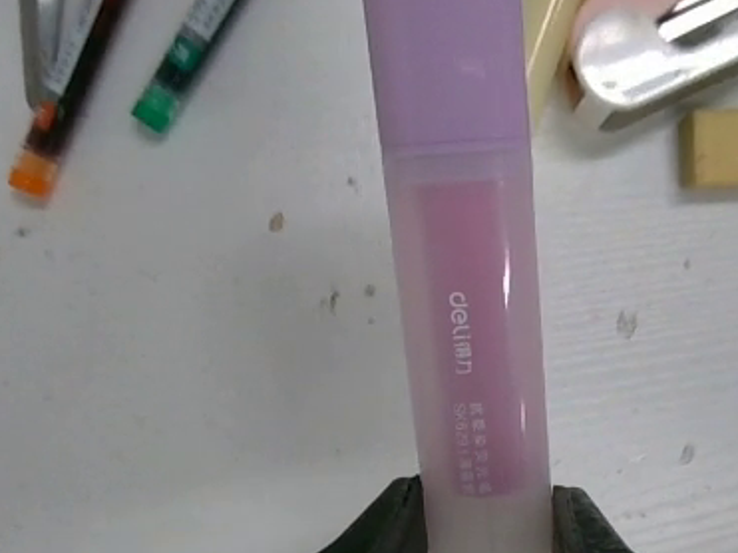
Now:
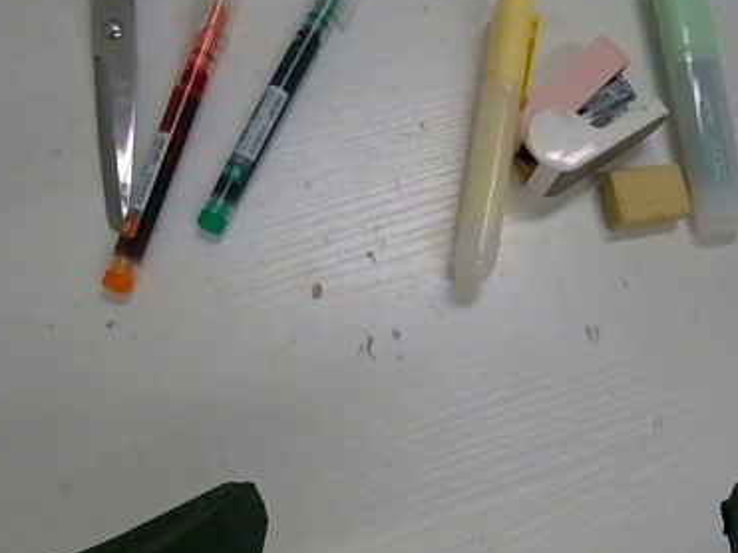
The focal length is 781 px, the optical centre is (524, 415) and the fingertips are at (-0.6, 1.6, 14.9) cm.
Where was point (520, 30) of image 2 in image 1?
out of view
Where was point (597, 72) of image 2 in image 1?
out of view
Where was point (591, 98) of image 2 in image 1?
[684, 0]
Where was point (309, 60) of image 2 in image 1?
out of view
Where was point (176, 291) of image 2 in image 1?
[102, 200]
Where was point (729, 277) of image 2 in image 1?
out of view
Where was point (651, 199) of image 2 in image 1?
out of view
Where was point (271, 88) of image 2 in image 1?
out of view
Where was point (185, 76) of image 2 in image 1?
out of view
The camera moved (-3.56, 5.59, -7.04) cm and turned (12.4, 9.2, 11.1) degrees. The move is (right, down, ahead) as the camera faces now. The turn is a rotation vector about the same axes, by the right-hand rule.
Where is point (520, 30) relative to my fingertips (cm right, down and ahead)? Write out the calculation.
Match in image 1: out of view, so can't triangulate
Depth: about 29.9 cm
Right of the camera = (x - centre x) * depth / focal length = (520 - 524) * 29.9 / 781 = -0.2 cm
Down from the camera = (y - centre y) * depth / focal length = (30 - 415) * 29.9 / 781 = -14.7 cm
Offset = (right, down, depth) - fingertips = (-0.2, -14.7, 29.9) - (-0.6, 1.6, 14.9) = (0.4, -16.3, 15.0) cm
Would the fingertips close on that exact spot? no
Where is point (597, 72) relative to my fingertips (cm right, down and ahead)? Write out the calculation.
Match in image 1: out of view, so can't triangulate
Depth: about 30.4 cm
Right of the camera = (x - centre x) * depth / focal length = (597 - 524) * 30.4 / 781 = 2.8 cm
Down from the camera = (y - centre y) * depth / focal length = (72 - 415) * 30.4 / 781 = -13.4 cm
Offset = (right, down, depth) - fingertips = (2.8, -13.4, 30.4) - (-0.6, 1.6, 14.9) = (3.4, -15.0, 15.5) cm
Would the fingertips close on that exact spot? no
